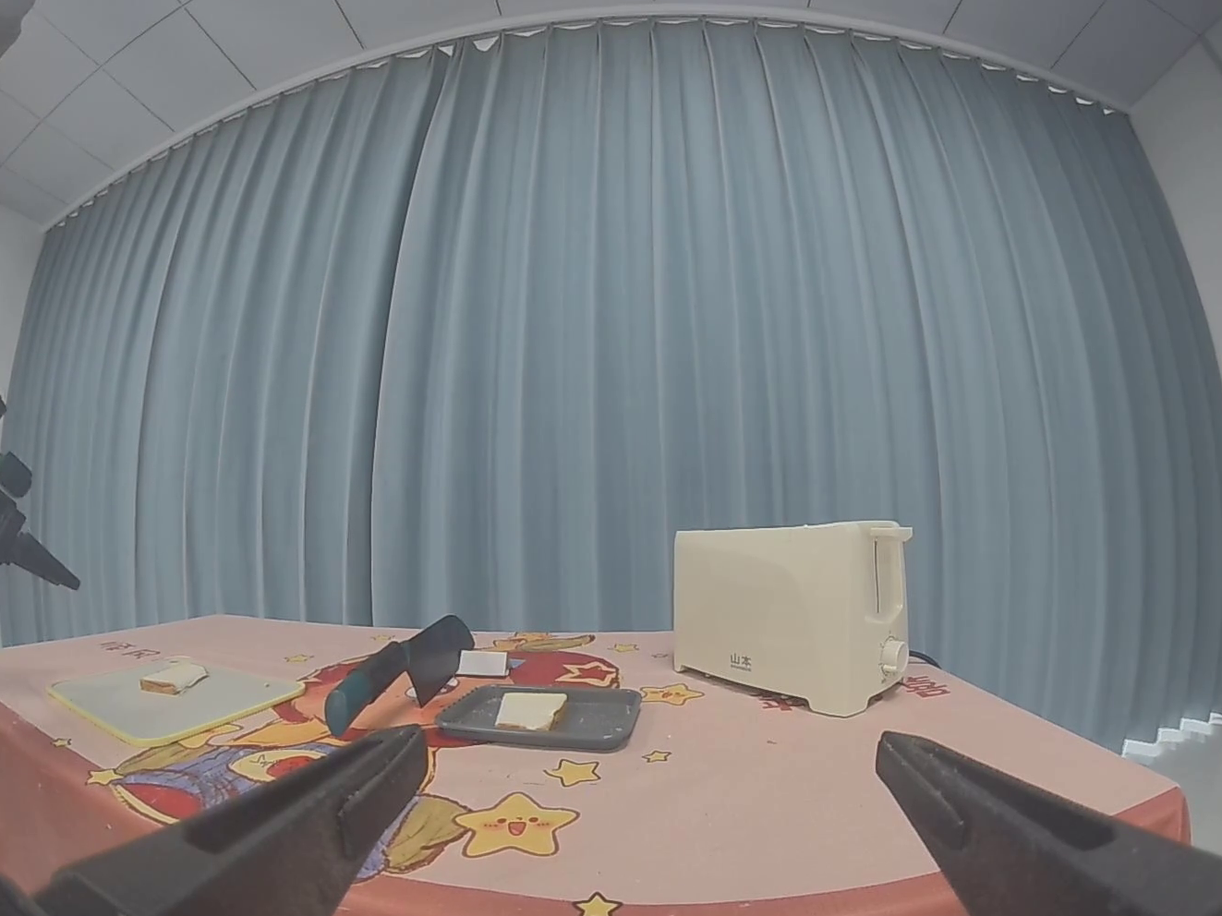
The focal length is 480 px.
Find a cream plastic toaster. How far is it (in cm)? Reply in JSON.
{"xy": [800, 612], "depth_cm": 39.5}
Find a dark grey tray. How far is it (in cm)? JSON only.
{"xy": [597, 720], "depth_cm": 36.9}
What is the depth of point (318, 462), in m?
1.271
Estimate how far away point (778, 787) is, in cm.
26.5
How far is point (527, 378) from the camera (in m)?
1.288
